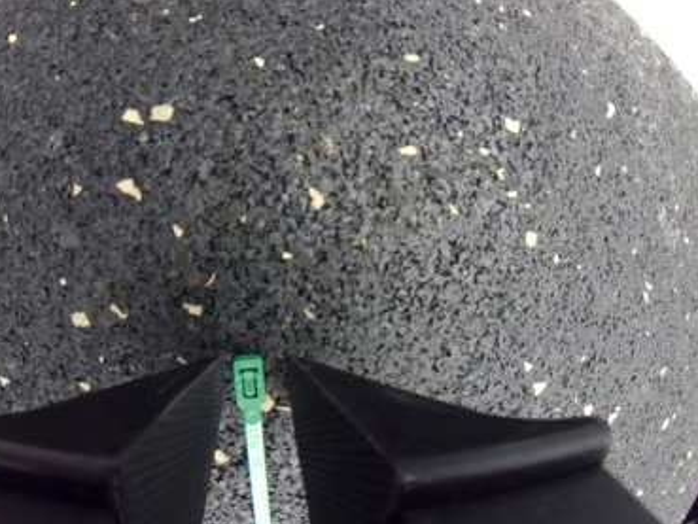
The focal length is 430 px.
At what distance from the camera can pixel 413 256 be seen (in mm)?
121

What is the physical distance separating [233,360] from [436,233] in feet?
0.217

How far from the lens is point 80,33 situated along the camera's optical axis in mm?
96

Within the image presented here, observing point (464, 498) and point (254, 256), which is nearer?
point (464, 498)

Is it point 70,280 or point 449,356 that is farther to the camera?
point 449,356

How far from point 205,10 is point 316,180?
6.1 centimetres

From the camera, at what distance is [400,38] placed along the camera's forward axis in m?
0.118

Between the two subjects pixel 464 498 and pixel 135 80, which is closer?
pixel 464 498

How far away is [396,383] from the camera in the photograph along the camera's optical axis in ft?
0.400

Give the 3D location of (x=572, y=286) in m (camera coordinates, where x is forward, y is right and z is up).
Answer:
(0.135, 0.078, -0.009)

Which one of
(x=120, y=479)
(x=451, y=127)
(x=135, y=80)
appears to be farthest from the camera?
(x=451, y=127)

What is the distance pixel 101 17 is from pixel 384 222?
105 millimetres

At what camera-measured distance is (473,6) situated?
124mm

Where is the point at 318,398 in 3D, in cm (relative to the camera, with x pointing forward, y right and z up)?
(7.6, -0.5, -2.5)

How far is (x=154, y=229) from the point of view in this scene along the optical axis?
0.344 ft

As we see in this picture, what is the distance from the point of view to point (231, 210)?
109mm

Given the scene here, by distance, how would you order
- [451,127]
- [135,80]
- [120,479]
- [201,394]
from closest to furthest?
[120,479] < [201,394] < [135,80] < [451,127]

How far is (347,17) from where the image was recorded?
114mm

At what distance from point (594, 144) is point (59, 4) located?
188 millimetres

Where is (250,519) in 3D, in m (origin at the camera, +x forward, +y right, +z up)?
(0.114, -0.027, -0.081)

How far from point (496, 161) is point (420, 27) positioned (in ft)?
0.156

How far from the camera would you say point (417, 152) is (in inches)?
4.73

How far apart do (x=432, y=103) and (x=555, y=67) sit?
0.187 ft
